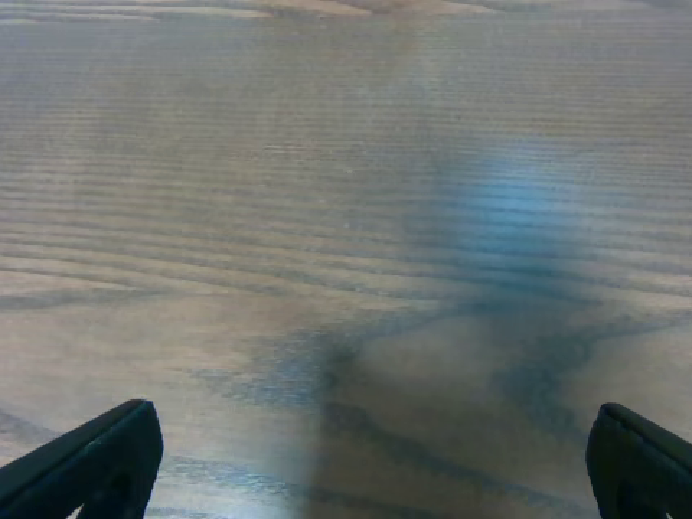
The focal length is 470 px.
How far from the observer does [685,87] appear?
226mm

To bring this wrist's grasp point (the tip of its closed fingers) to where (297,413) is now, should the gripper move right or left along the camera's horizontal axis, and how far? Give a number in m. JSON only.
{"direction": "left", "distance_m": 0.023}

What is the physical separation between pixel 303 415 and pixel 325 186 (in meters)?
0.107

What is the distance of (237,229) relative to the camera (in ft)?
0.737

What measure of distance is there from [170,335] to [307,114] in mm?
131

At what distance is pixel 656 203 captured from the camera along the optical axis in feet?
0.661

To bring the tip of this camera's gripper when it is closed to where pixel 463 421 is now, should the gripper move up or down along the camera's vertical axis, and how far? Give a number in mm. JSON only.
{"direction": "down", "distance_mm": 27}

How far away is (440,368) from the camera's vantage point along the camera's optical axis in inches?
7.25

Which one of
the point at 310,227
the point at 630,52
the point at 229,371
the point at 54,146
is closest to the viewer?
the point at 229,371

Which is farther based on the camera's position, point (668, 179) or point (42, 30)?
point (42, 30)

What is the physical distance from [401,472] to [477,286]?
0.262ft

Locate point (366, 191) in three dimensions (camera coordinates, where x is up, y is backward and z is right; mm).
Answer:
(33, -224, 10)

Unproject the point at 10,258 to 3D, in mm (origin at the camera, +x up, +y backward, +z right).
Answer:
(0, -235, -163)

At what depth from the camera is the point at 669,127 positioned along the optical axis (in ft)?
0.713

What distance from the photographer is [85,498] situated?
0.248ft

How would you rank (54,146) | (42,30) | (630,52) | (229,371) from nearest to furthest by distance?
(229,371)
(630,52)
(54,146)
(42,30)

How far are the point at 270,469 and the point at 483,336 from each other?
0.097m

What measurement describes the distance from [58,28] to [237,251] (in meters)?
0.218

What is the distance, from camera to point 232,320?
0.205m

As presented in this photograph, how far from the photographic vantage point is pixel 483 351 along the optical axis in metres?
0.184

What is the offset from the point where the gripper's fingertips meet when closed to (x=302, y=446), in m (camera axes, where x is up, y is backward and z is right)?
(-0.037, -0.084, -0.021)

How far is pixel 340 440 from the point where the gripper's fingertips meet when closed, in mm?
90

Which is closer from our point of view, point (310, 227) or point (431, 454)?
point (431, 454)

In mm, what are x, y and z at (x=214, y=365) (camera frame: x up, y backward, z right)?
(-44, -198, -55)

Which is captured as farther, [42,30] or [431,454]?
[42,30]

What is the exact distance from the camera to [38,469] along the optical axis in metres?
0.066

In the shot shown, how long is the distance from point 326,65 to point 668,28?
18.8 cm
